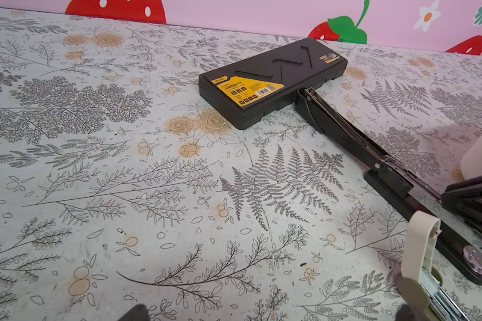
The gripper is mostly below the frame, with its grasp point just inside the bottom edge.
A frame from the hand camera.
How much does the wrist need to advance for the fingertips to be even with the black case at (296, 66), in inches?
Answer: roughly 13.8in
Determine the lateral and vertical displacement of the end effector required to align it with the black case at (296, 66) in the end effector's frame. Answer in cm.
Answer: right by 3.8cm, then up by 5.2cm
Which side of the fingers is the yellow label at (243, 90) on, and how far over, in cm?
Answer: left by 3.5cm
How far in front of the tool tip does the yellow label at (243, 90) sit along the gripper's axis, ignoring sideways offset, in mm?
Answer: roughly 270mm
